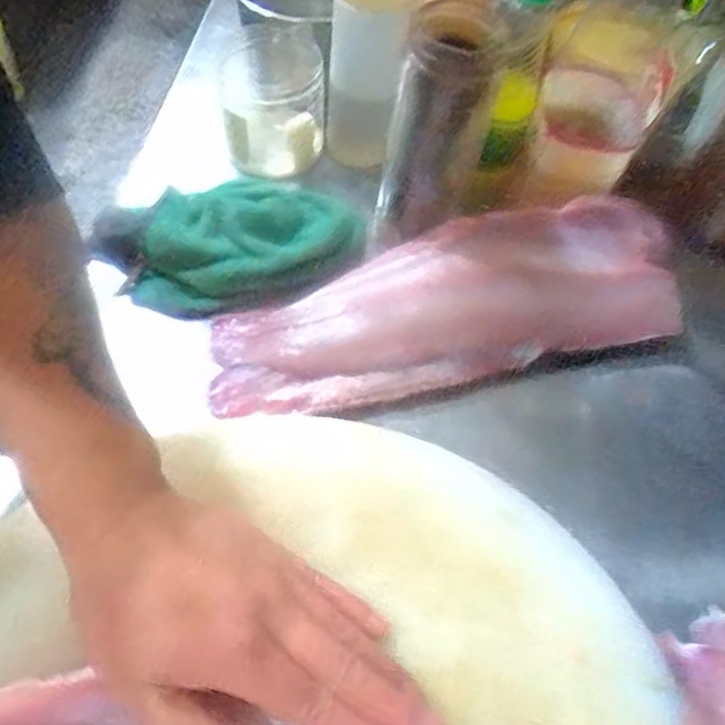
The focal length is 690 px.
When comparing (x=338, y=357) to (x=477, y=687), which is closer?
(x=477, y=687)

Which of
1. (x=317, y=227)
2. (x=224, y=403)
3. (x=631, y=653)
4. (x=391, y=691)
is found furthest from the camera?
(x=317, y=227)

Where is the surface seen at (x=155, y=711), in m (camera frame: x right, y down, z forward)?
(-0.084, 0.141, 0.280)

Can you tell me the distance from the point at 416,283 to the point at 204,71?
0.360 m

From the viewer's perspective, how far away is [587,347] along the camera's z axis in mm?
489

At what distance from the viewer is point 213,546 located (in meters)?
0.313

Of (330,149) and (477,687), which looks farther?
(330,149)

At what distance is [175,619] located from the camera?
0.940 ft

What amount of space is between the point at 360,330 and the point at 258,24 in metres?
0.285

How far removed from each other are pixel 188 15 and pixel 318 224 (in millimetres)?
2057

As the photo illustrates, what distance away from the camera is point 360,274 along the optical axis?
1.607 ft

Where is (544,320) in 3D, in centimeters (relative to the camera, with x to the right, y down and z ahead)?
(12.5, -2.9, 47.5)

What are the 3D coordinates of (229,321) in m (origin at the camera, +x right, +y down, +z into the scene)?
(-0.093, -0.029, 0.487)

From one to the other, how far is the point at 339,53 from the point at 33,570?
40.8cm

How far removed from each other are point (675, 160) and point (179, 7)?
2127 mm

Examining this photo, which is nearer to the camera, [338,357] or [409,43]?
[409,43]

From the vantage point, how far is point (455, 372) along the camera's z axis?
1.522 feet

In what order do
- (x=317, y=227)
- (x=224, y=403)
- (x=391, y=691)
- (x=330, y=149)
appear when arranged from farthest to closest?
(x=330, y=149), (x=317, y=227), (x=224, y=403), (x=391, y=691)

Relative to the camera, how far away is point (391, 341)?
18.09 inches

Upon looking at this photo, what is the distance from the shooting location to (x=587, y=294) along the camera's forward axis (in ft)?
1.590

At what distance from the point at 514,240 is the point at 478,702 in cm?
30.5

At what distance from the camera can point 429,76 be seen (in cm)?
42.0

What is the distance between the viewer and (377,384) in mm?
452
